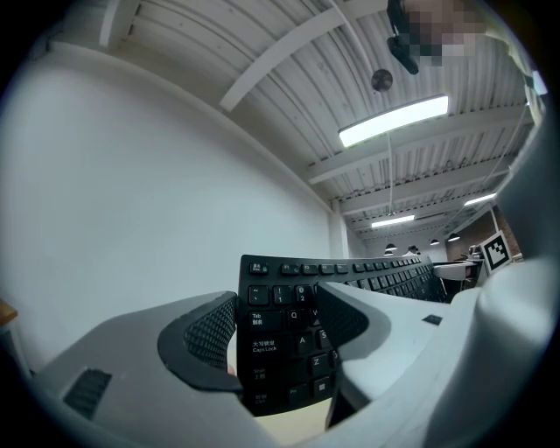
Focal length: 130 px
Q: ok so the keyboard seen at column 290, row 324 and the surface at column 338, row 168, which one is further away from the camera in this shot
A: The surface at column 338, row 168 is more distant.
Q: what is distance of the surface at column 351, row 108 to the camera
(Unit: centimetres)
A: About 119.3 centimetres from the camera.
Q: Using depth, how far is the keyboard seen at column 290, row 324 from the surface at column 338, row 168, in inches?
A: Around 86.1 inches.
